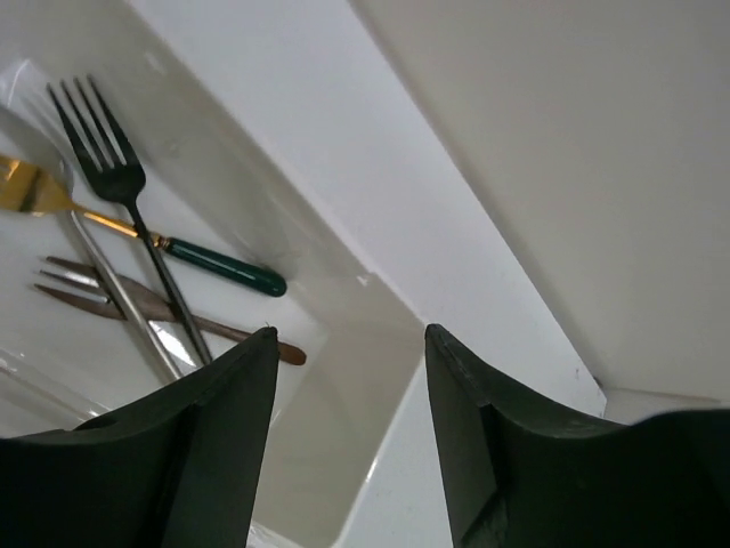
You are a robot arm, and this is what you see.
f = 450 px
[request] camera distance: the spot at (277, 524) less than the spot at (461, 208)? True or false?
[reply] true
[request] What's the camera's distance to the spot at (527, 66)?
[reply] It's about 35.5 cm away.
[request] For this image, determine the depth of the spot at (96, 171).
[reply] Maybe 23.4 cm.
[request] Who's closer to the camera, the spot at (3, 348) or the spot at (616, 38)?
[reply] The spot at (3, 348) is nearer.
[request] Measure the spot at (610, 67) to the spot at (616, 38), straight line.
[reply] Approximately 2.2 cm.
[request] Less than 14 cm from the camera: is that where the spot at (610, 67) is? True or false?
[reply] false
